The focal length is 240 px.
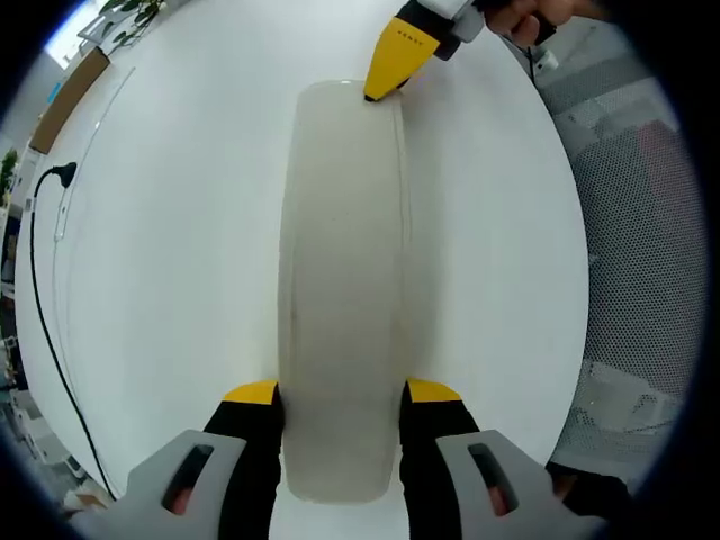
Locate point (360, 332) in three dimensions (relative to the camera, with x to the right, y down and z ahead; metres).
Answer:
(0.004, 0.026, 0.101)

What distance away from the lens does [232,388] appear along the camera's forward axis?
12.0 centimetres

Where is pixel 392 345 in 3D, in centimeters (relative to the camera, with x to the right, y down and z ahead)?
(1.8, 3.3, 10.2)

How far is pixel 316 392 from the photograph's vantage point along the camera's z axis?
0.320 ft

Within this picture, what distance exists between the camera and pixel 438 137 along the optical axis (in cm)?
13.7

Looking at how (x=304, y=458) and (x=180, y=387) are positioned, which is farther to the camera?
(x=180, y=387)

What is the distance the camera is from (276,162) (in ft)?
0.430

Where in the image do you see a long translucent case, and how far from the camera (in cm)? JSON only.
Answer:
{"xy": [341, 281], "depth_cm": 10.1}

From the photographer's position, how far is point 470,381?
0.126 metres

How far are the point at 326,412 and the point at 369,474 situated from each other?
1.86 inches

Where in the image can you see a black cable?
(34, 276)

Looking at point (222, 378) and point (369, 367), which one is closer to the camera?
point (369, 367)

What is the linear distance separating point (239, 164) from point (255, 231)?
0.049 meters

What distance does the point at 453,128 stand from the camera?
5.45 inches

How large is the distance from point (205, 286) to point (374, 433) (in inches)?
4.87

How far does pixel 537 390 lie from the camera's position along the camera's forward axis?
0.126 meters

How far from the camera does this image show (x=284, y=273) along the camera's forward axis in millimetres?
102

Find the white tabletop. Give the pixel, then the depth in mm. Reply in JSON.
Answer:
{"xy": [169, 249], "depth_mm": 125}

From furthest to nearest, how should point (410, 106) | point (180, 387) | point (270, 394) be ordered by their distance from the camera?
point (410, 106) → point (180, 387) → point (270, 394)
